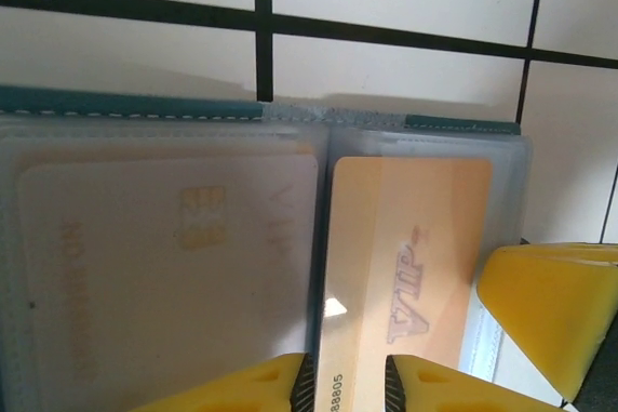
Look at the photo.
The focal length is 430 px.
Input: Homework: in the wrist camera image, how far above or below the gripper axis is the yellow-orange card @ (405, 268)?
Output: 1 cm up
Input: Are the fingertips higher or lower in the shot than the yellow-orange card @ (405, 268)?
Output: Lower
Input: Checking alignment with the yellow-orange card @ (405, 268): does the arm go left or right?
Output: Right
